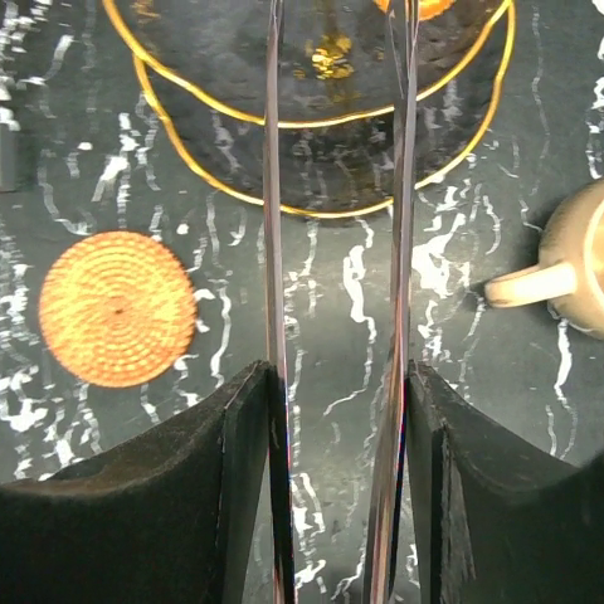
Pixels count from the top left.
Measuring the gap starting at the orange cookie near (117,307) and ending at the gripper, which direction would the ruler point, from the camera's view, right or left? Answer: right
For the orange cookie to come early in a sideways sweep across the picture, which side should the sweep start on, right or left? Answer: left
